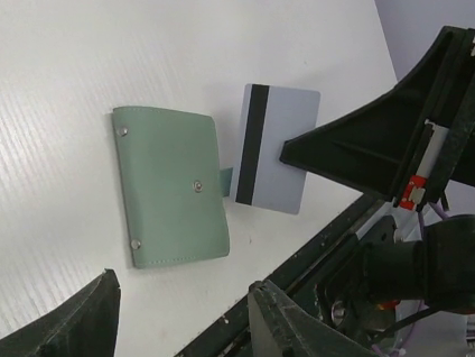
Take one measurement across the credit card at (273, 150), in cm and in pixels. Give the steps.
Physical size ~ 8.3 cm
Edge pixels: (265, 207), (283, 87)
Size in the image = sqrt((283 - 265)**2 + (207 - 87)**2) = 121 px
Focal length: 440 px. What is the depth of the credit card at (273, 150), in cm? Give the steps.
Depth = focal length * physical size / size in the image = 440 * 8.3 / 121 = 30.2 cm
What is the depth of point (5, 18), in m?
0.240
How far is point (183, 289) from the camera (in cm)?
30.8
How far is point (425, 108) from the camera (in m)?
0.242
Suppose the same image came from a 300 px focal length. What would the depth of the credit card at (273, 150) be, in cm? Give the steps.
Depth = focal length * physical size / size in the image = 300 * 8.3 / 121 = 20.6 cm
